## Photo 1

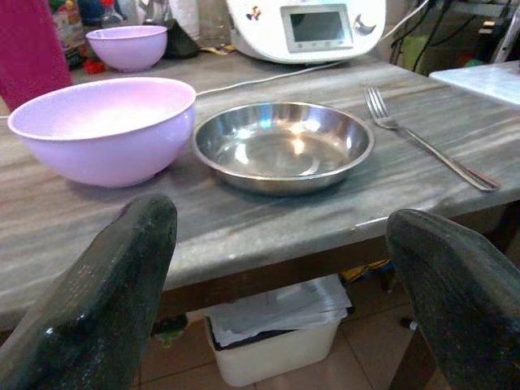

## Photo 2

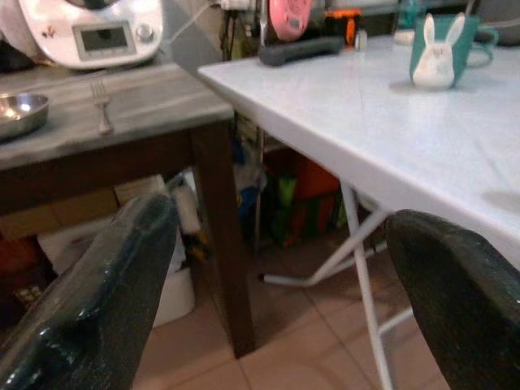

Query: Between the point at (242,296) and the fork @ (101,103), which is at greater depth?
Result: point at (242,296)
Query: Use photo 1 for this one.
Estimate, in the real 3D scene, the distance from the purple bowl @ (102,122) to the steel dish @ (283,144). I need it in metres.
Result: 0.174
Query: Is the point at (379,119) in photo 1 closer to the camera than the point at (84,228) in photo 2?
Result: Yes
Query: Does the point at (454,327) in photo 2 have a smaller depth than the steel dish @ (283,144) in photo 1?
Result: Yes
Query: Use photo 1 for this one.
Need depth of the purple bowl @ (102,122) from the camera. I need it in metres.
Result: 0.310
